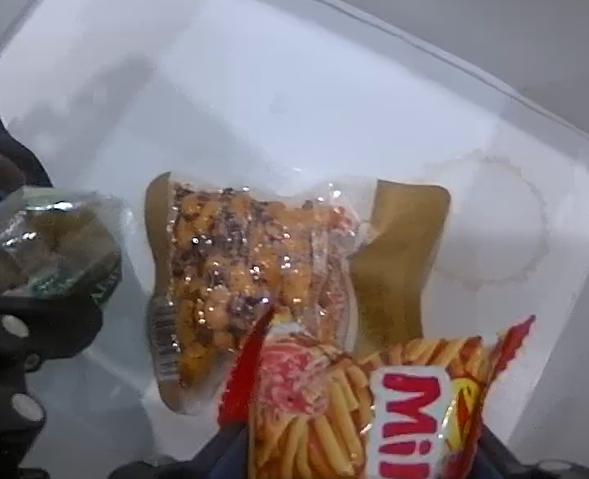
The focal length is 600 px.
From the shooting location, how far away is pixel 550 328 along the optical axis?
0.22 metres

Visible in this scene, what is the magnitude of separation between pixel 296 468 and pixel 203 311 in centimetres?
9.4

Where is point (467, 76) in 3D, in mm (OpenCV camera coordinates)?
(71, -70, 244)

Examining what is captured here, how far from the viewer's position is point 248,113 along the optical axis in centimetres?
24.6

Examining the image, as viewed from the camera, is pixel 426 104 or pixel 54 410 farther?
pixel 426 104

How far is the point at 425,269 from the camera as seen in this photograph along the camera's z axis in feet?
0.66

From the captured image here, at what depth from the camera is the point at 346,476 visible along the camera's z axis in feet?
0.38

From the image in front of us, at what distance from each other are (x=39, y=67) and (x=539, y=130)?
223 millimetres

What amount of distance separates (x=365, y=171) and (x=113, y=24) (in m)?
0.14

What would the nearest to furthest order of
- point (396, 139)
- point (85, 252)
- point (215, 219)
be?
point (85, 252) → point (215, 219) → point (396, 139)

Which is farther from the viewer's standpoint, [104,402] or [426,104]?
[426,104]

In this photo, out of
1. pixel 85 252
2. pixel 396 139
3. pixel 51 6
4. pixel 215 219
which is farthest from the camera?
pixel 51 6

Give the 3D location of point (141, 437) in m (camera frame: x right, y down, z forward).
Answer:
(-0.059, 0.074, 0.217)

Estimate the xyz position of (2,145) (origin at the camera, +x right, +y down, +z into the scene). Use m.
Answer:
(-0.122, -0.041, 0.232)

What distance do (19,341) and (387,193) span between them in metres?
0.14

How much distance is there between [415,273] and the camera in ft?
0.65

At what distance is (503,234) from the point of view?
22.8 cm

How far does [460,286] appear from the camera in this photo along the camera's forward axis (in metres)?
0.22

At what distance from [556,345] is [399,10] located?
0.483 feet

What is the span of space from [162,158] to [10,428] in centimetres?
16.1

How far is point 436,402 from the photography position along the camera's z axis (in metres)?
0.12

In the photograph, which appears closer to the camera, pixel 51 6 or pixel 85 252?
pixel 85 252

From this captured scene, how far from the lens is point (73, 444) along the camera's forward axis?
0.711 ft
